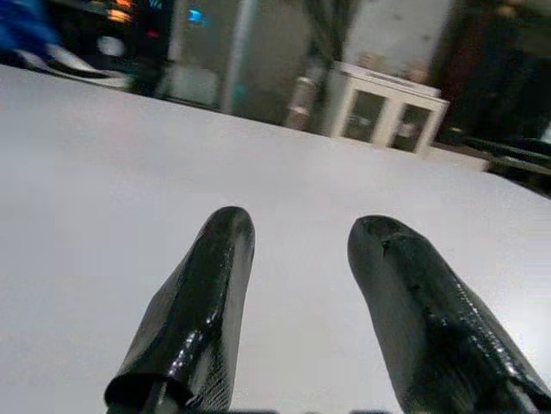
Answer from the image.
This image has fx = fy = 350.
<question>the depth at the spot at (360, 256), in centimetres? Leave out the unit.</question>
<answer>9.8</answer>
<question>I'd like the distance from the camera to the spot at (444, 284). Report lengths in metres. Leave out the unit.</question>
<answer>0.066</answer>
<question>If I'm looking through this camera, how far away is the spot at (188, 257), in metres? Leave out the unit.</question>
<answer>0.073</answer>
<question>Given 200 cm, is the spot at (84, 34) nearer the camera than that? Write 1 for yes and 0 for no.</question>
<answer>1</answer>
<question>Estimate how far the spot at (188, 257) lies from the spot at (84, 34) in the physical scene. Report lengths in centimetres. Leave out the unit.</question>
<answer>106.0</answer>
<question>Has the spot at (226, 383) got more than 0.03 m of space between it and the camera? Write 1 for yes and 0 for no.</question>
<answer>1</answer>
